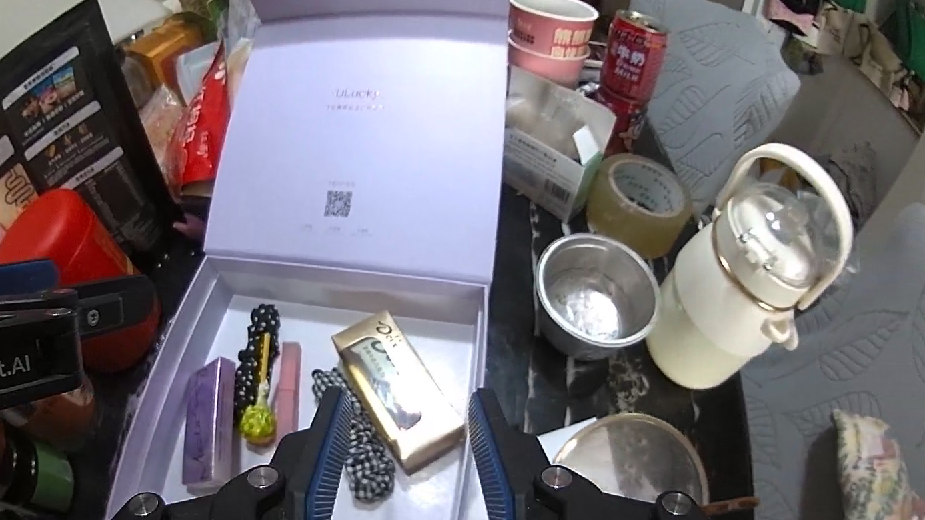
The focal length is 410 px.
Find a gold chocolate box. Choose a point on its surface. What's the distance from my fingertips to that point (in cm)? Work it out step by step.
Where the fingertips would meet: at (413, 402), depth ≈ 12.9 cm
Gold chocolate box: at (397, 394), depth ≈ 24.7 cm
Forward = object depth − fingertip depth = 24.7 − 12.9 = 11.8 cm
Right of the fingertips ≈ -0.8 cm
Down from the fingertips ≈ 2.8 cm
Distance = √(forward² + right² + down²) = √(11.8² + (-0.8)² + 2.8²) = 12.2 cm
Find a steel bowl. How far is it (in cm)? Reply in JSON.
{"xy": [595, 302], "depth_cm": 31.1}
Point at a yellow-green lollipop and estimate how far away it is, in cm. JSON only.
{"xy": [257, 421], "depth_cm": 25.3}
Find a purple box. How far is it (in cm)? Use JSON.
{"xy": [211, 425], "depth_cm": 23.8}
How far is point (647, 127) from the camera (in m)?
0.477
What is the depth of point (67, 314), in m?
0.080
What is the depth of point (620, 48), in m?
0.318
